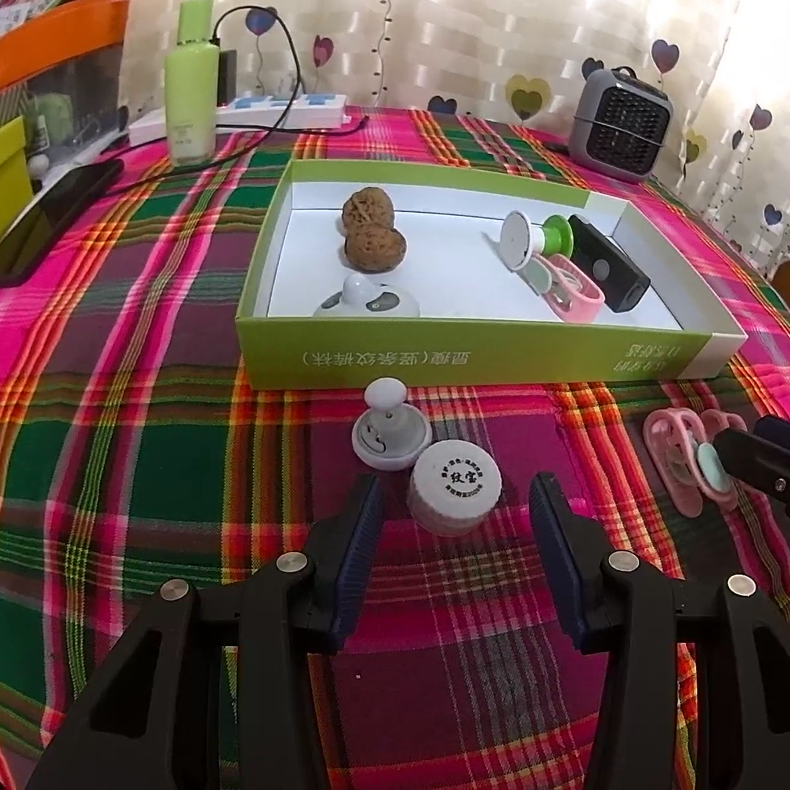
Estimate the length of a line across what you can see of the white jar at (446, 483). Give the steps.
True size ~ 2.6 cm
Opposite edges: (416, 464), (490, 512)
Apparent size = sqrt((490 - 416)**2 + (512 - 464)**2) = 88 px
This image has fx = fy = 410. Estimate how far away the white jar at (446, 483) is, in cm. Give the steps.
Distance = focal length * true size / apparent size = 410 * 2.6 / 88 = 12.1 cm
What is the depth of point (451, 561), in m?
0.12
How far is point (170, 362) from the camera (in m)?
0.14
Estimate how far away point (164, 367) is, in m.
0.14
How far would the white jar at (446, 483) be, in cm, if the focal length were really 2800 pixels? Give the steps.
Distance = focal length * true size / apparent size = 2800 * 2.6 / 88 = 82.7 cm
